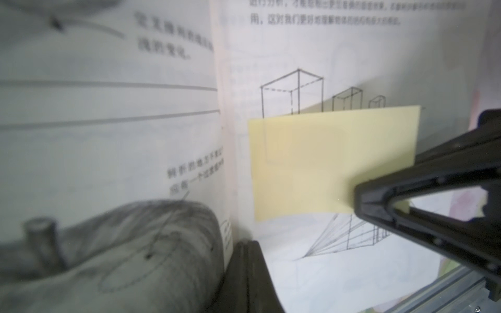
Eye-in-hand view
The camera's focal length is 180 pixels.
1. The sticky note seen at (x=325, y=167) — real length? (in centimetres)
Best guess, 9.0 centimetres.
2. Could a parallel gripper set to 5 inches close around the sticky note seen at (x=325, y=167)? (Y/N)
Y
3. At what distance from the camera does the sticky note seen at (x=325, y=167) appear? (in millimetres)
93 millimetres or so.
